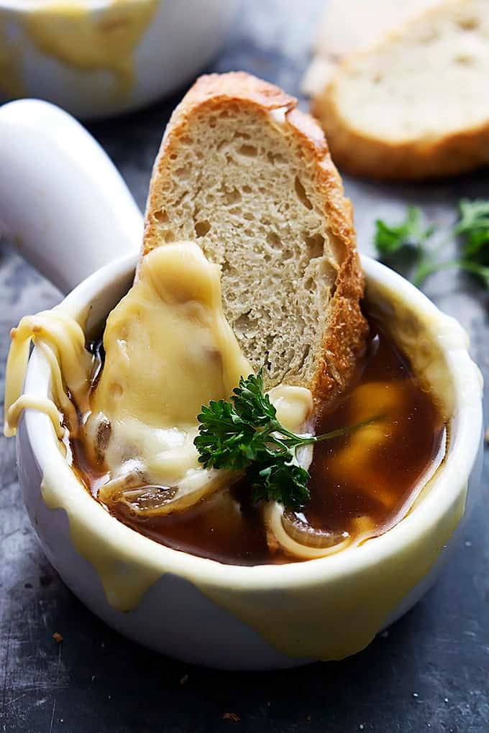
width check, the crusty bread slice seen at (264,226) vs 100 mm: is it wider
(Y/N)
N
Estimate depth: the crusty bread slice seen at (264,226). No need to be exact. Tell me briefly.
Along the camera's viewing axis, the crusty bread slice seen at (264,226) is 412 mm out.
